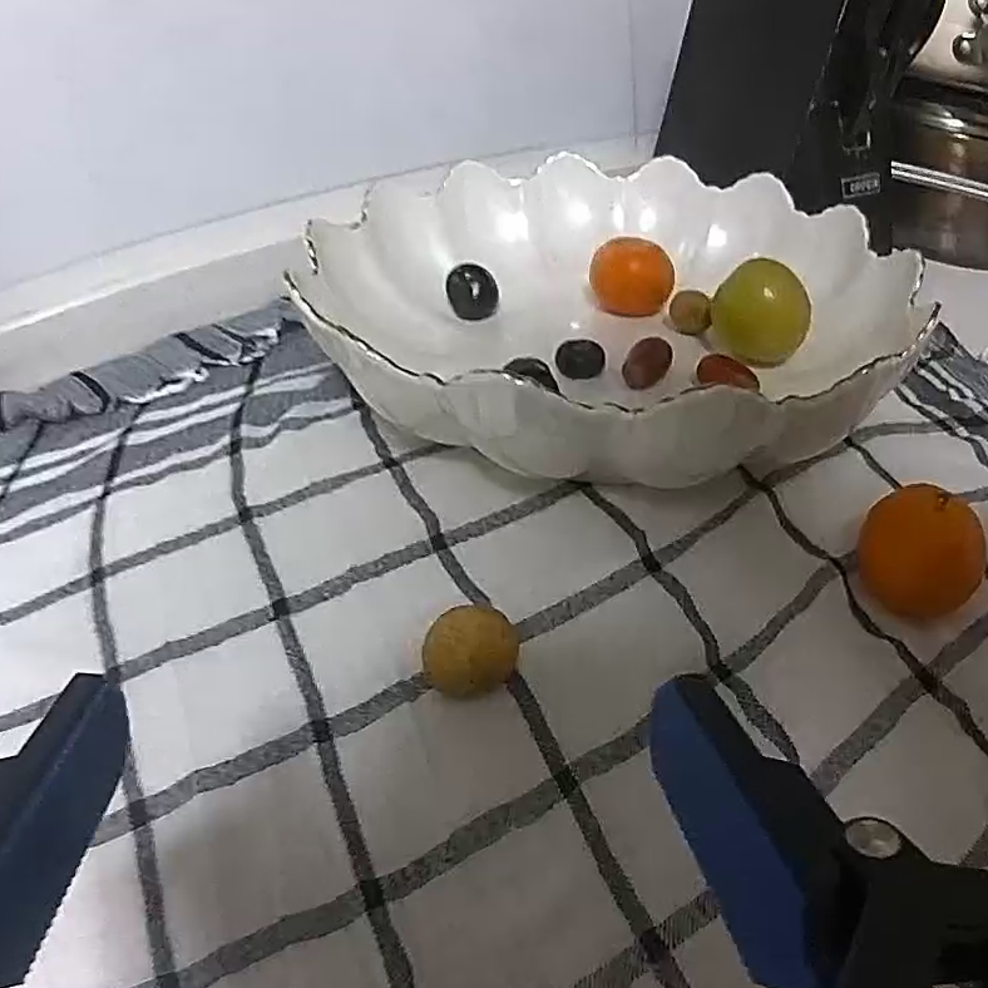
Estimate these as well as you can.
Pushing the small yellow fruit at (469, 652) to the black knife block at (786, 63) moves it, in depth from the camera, farther
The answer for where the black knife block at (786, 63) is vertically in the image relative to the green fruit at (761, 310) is up.
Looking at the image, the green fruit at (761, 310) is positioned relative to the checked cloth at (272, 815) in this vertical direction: up.
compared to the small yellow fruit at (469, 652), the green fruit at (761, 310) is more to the right in this shot.
